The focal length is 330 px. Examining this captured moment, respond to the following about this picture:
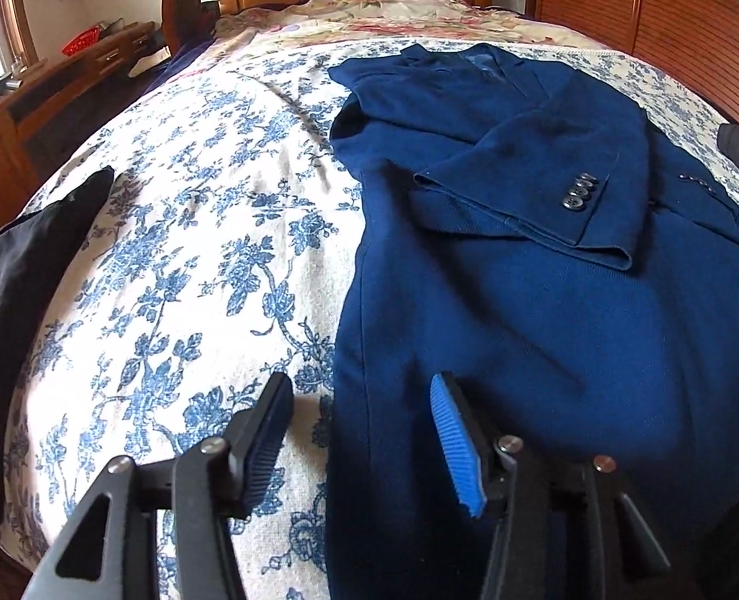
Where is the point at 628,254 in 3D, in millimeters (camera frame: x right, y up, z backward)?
(133, 23, -131)

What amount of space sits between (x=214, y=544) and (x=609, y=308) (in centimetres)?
16.5

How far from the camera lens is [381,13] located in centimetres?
99.8

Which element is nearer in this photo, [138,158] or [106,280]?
[106,280]

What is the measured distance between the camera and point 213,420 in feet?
0.371

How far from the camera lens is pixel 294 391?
4.90 inches

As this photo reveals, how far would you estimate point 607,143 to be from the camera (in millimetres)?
237

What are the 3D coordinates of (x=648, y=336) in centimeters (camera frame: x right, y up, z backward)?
(12.7, -1.7, -11.0)

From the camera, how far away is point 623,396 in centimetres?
10.1

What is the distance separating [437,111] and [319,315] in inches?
8.70

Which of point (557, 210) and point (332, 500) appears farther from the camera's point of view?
point (557, 210)

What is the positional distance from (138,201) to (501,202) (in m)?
0.299

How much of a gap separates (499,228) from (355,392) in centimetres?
11.3

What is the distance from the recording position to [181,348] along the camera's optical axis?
14.1 cm

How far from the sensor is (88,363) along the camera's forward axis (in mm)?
133

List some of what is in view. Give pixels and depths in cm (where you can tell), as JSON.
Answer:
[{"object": "red basket", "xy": [80, 40]}, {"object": "blue-floral white bedspread", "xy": [193, 271], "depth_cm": 17.8}]

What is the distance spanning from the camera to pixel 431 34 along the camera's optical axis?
64.9 cm

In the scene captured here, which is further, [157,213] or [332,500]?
[157,213]
